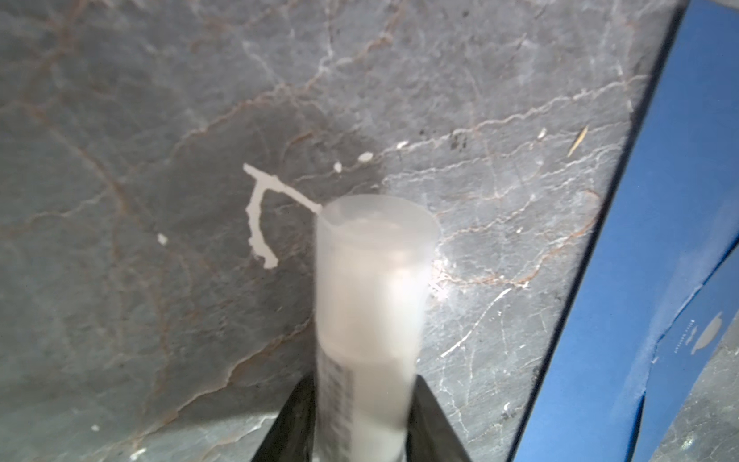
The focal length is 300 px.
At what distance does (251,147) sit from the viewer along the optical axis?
6.6 cm

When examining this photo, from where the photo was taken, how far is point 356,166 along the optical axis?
7.5 cm

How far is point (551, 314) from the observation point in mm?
117

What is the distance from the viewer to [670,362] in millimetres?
152

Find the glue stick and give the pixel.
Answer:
(372, 271)

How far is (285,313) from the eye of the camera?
0.274 feet

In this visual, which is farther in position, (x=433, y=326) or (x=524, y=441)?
(x=524, y=441)

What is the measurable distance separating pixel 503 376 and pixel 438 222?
2.93 inches

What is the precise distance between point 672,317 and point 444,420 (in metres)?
0.129

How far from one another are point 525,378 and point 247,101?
138mm

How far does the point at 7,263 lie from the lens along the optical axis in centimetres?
6.0

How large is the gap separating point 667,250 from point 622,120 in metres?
0.061

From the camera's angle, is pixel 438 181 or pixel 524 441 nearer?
pixel 438 181

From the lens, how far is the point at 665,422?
176 mm

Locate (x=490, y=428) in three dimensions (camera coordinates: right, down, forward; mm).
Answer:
(52, 79, 133)

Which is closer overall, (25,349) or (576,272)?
(25,349)

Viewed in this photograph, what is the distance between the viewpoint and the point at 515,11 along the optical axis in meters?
0.072

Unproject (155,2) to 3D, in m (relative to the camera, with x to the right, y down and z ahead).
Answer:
(-0.040, -0.039, 0.053)
